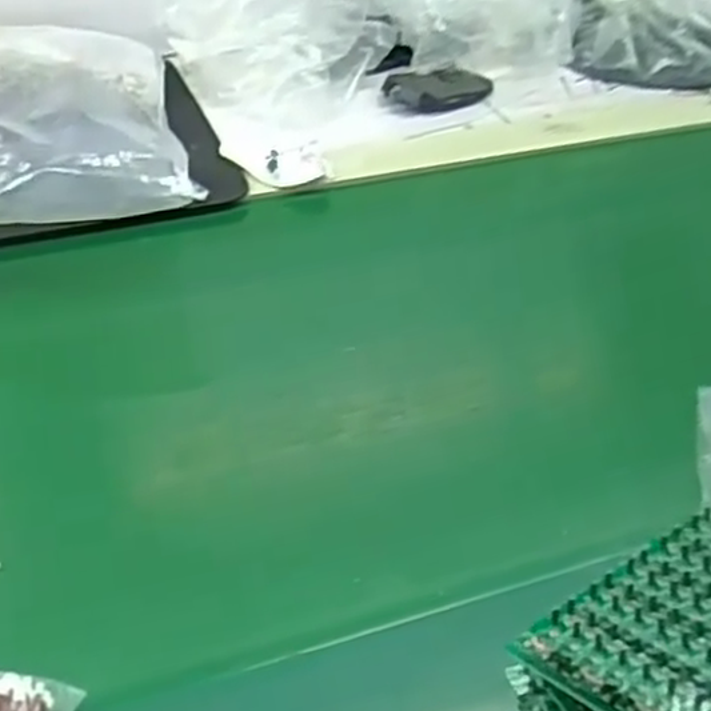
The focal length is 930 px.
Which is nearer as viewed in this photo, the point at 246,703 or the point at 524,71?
the point at 246,703

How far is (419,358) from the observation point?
2.058 ft

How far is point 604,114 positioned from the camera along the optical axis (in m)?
0.894

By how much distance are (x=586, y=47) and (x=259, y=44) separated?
354 millimetres

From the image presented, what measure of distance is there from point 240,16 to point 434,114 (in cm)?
19.7

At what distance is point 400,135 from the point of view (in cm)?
86.5

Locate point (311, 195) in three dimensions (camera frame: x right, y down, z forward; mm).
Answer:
(-36, -130, 757)

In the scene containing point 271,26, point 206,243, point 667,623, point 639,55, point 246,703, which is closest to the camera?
point 667,623

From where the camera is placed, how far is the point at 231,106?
33.52 inches

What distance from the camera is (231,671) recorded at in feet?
1.884

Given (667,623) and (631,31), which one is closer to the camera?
(667,623)

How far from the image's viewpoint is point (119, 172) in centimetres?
57.5

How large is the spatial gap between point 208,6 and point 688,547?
705mm

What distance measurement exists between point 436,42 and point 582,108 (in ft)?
0.503

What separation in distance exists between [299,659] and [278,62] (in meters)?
0.536

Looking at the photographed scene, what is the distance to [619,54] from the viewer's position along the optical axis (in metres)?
0.957

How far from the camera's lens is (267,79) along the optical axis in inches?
33.50

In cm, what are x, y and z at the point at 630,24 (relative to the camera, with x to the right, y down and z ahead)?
(27.8, -33.5, 96.1)

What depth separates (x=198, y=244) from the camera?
0.730 meters

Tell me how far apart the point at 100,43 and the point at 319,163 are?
23.9 cm

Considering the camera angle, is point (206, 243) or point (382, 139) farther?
point (382, 139)

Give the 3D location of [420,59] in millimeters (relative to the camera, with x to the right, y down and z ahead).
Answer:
(63, -288, 913)

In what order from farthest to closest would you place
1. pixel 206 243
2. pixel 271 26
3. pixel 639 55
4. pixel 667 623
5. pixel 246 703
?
pixel 639 55 → pixel 271 26 → pixel 206 243 → pixel 246 703 → pixel 667 623
